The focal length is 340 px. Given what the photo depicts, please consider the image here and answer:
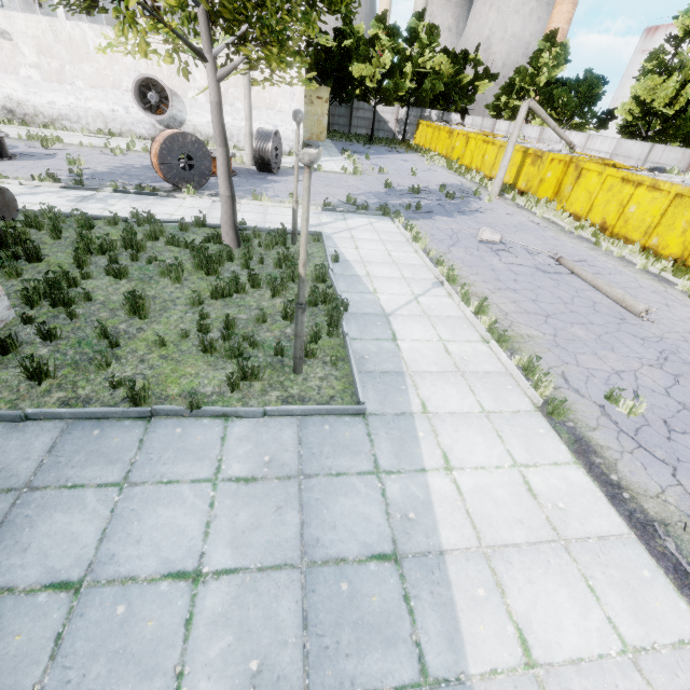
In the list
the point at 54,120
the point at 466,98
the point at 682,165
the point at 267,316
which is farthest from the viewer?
the point at 466,98

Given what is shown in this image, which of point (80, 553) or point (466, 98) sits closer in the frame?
point (80, 553)

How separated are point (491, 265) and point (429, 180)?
567 inches

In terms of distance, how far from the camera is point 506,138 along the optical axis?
26391mm

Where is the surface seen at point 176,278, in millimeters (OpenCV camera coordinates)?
(-3785, -1487, 7738)

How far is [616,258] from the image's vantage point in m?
13.5

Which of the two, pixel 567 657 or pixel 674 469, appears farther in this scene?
pixel 674 469

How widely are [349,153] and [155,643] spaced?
2998 cm

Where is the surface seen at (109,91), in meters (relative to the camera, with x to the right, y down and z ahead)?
(-14.10, -15.20, 20.66)

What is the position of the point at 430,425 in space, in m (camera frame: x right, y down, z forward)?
(1.30, 1.22, 5.25)

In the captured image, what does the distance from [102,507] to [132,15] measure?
802cm

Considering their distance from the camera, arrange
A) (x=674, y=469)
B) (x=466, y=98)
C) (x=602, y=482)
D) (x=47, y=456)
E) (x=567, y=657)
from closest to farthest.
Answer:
1. (x=567, y=657)
2. (x=47, y=456)
3. (x=602, y=482)
4. (x=674, y=469)
5. (x=466, y=98)

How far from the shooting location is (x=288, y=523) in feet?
12.5

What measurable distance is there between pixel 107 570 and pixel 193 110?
1025 inches

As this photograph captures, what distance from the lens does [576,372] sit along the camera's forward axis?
6680mm

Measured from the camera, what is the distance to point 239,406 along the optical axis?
16.7ft

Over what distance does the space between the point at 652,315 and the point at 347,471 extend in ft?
33.3

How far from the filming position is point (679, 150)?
1964cm

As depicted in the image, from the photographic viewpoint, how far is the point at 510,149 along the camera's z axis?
1909cm

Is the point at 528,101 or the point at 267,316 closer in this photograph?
the point at 267,316

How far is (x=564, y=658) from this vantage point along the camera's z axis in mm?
3137

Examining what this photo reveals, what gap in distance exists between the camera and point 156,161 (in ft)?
42.5

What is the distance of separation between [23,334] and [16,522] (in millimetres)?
3691
